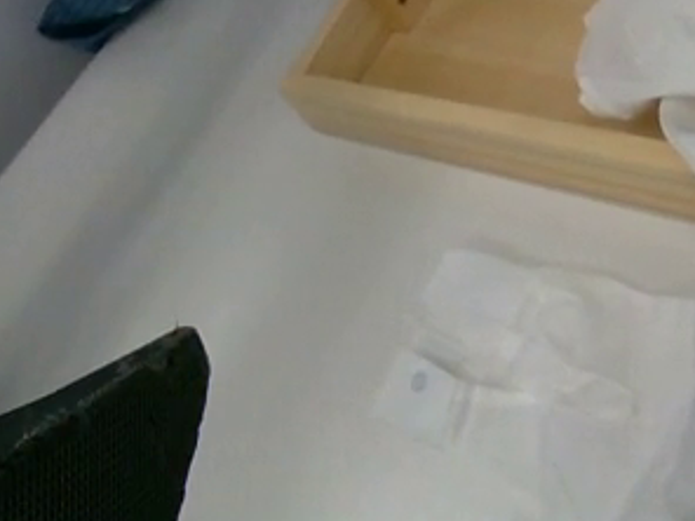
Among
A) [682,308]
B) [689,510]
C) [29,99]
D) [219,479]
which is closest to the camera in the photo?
[689,510]

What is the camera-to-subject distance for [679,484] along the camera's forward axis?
0.292 meters

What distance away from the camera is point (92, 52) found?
914 millimetres

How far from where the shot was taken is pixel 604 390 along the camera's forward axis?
444 mm

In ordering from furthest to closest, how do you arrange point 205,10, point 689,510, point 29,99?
point 29,99 > point 205,10 > point 689,510

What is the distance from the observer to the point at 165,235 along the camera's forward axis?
69.6cm

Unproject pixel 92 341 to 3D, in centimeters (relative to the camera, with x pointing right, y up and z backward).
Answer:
(-17.2, -5.5, -67.8)

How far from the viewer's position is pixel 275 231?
0.638 metres

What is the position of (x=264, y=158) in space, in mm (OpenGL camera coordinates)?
(-58, 75, -684)

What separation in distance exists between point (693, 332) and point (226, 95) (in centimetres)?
43.8

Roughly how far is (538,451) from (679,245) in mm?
133

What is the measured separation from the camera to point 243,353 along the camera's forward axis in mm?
597

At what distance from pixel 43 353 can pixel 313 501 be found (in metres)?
0.277

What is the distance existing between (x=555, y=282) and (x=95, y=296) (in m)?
0.356

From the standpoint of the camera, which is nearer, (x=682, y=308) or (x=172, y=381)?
(x=172, y=381)

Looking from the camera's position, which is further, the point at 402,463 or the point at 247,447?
the point at 247,447

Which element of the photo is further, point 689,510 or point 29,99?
point 29,99

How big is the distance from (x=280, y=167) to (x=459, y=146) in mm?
160

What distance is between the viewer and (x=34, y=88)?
3.064ft

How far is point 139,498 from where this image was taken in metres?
0.128

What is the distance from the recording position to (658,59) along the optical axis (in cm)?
46.9

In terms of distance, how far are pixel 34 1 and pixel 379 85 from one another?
422 mm

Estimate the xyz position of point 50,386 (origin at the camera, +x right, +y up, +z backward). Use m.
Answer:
(-0.199, -0.085, -0.676)
